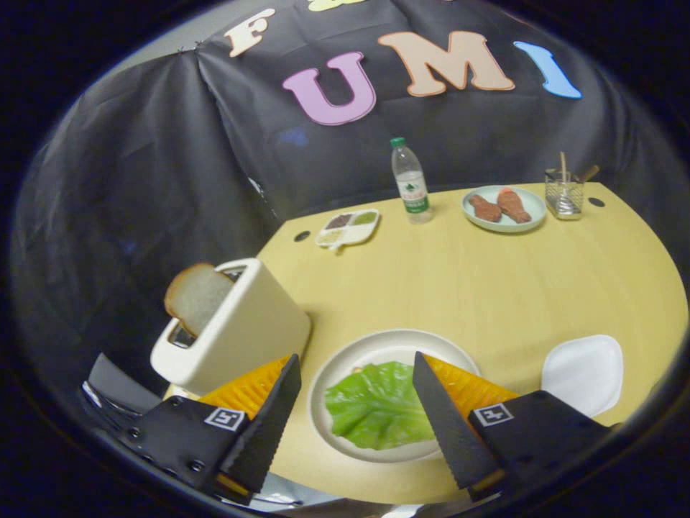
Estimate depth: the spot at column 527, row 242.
38 centimetres

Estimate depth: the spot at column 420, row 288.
39 centimetres

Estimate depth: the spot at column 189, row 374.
17 centimetres

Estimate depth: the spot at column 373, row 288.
43 centimetres

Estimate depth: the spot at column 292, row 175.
88 centimetres

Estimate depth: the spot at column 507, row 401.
6 centimetres

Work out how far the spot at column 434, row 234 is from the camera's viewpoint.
51 centimetres

